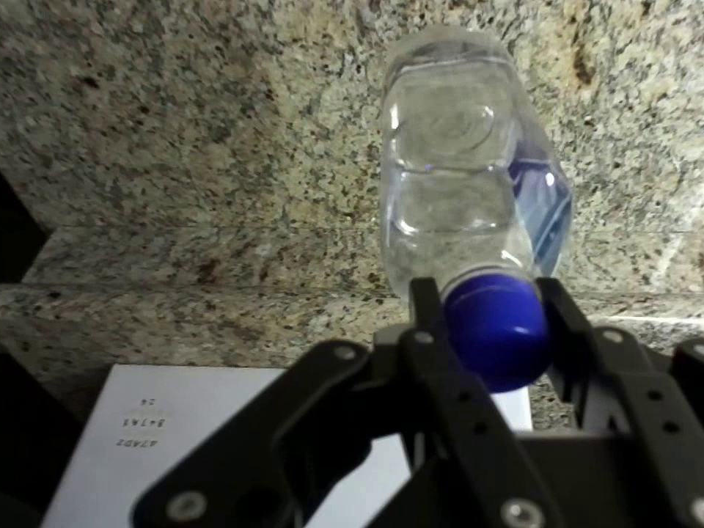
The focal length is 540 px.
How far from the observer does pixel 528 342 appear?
0.458 feet

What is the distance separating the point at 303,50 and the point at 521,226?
28.8cm

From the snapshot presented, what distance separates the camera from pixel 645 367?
112mm

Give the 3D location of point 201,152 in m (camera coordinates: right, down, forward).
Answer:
(-0.131, -0.097, 0.482)

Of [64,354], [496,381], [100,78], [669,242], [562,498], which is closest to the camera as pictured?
[562,498]

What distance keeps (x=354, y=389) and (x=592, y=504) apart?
51 millimetres

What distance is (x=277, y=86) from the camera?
0.425 meters

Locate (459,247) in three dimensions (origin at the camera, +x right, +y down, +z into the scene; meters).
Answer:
(0.034, -0.005, 0.170)

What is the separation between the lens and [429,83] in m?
0.196

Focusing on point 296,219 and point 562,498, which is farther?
point 296,219

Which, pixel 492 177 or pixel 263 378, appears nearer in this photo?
pixel 492 177

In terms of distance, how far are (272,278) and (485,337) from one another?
0.370m

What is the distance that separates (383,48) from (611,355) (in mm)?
330

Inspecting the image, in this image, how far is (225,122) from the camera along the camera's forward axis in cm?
45.4

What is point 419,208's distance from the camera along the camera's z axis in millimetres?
178

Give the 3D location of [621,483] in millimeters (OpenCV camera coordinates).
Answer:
(43, 35, 83)

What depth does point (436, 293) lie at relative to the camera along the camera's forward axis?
15.5 cm

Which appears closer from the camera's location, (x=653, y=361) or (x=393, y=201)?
(x=653, y=361)

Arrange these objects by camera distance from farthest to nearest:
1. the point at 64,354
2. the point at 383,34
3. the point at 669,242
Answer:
the point at 64,354 → the point at 669,242 → the point at 383,34

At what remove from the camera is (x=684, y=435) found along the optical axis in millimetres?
84

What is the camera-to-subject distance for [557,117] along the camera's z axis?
41.8 cm

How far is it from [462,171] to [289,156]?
0.317 metres

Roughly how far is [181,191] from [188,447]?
23.0cm
